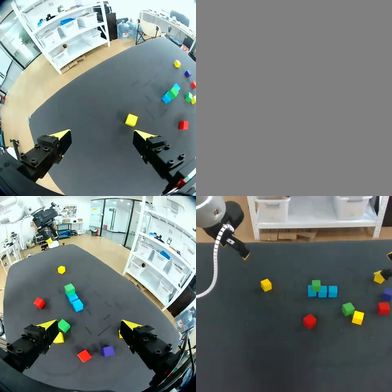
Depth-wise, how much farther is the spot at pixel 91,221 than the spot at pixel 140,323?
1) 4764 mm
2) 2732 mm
2
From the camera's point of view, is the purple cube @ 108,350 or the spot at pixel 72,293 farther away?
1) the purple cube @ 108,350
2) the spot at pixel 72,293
2
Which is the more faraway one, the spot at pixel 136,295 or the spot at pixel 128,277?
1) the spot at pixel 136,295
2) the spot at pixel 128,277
2
